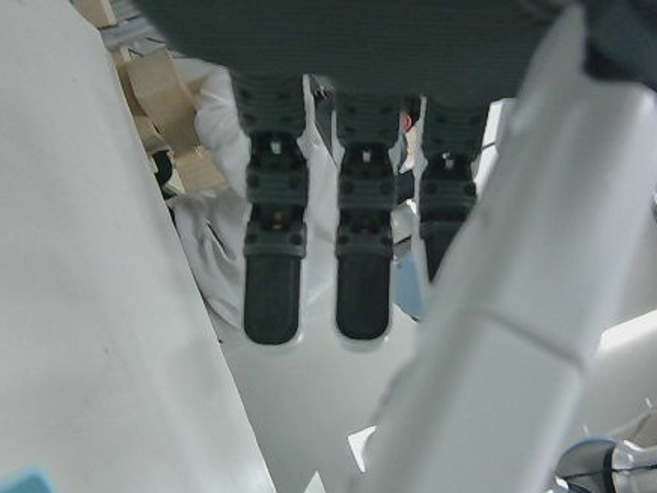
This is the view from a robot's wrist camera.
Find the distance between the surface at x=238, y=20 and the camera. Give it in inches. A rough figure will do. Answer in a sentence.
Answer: The distance between the lens and the surface at x=238, y=20 is 3 in.
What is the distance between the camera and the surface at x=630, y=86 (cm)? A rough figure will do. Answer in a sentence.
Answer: From the lens, the surface at x=630, y=86 is about 7 cm away.
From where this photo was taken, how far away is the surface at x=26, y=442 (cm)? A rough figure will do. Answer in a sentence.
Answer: The camera sees the surface at x=26, y=442 at a depth of 43 cm.
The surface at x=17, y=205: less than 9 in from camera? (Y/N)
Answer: N
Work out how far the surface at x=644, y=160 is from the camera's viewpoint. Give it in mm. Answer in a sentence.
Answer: The distance from the camera to the surface at x=644, y=160 is 67 mm.
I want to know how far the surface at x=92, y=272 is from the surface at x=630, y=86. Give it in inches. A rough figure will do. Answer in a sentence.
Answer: Measured in 3D, the distance from the surface at x=92, y=272 to the surface at x=630, y=86 is 25 in.
